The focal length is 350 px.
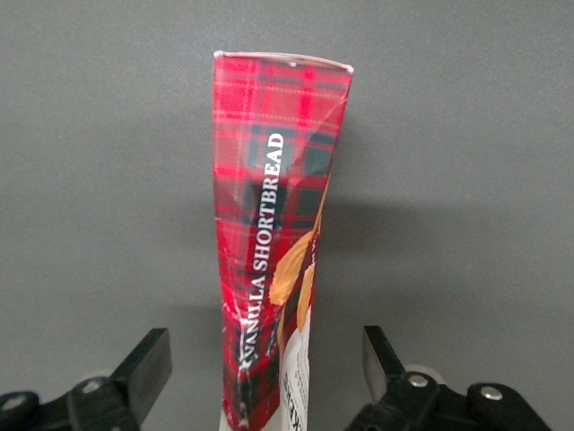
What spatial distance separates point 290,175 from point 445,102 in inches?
5.61

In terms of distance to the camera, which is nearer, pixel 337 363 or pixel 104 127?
pixel 104 127

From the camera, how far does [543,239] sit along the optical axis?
0.216 m

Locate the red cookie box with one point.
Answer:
(273,197)

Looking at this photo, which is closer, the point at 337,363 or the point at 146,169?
the point at 146,169

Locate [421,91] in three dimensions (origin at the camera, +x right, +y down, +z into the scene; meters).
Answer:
(0.076, -0.074, 0.199)

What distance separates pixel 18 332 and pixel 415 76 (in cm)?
30.4

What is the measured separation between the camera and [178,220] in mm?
217

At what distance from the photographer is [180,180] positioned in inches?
8.35

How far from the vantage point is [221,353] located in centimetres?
23.7

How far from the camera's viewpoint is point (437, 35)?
19.3cm

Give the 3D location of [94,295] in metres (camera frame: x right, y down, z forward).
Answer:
(-0.129, 0.050, 0.229)

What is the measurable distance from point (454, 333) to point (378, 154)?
5.11 inches

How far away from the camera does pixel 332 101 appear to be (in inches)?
4.05

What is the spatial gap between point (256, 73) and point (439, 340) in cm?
21.2

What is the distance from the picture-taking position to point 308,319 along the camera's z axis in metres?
0.159

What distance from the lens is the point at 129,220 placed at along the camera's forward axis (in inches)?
8.57

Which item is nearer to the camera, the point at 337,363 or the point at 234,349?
the point at 234,349
